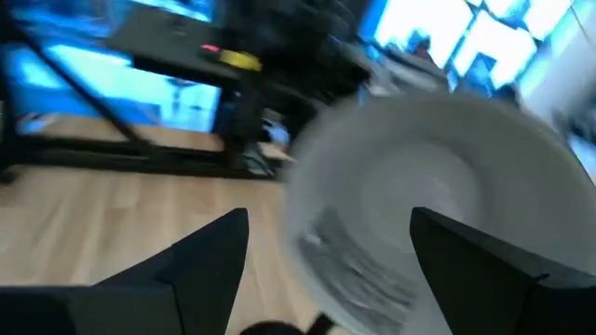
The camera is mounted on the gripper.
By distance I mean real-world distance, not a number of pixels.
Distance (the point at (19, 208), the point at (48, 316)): 22 inches
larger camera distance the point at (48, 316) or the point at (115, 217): The point at (115, 217)
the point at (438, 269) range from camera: 3 inches
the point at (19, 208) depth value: 17 inches
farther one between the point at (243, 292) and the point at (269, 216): The point at (269, 216)
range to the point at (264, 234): 21 inches
